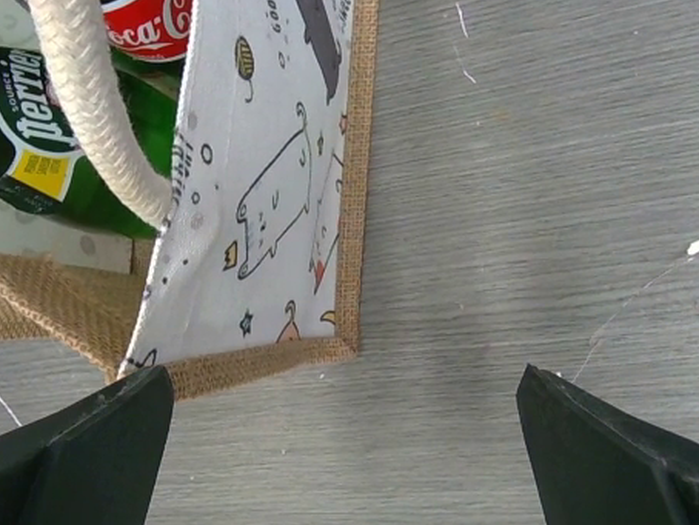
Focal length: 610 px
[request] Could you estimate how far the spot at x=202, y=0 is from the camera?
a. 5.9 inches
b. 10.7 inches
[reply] a. 5.9 inches
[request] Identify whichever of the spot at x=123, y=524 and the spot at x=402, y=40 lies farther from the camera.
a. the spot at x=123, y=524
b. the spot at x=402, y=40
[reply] b. the spot at x=402, y=40
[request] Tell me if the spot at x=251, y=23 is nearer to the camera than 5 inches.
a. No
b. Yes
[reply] a. No
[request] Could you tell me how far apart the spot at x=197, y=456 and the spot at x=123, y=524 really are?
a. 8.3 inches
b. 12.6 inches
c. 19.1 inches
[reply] a. 8.3 inches
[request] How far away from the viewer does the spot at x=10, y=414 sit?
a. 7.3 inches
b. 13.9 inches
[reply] b. 13.9 inches
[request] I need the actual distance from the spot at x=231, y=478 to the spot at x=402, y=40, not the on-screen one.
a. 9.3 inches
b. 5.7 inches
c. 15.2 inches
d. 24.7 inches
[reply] a. 9.3 inches
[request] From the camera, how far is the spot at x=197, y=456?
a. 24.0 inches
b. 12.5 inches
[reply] b. 12.5 inches
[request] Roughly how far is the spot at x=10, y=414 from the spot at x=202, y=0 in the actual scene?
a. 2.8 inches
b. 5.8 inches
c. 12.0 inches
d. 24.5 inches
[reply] c. 12.0 inches
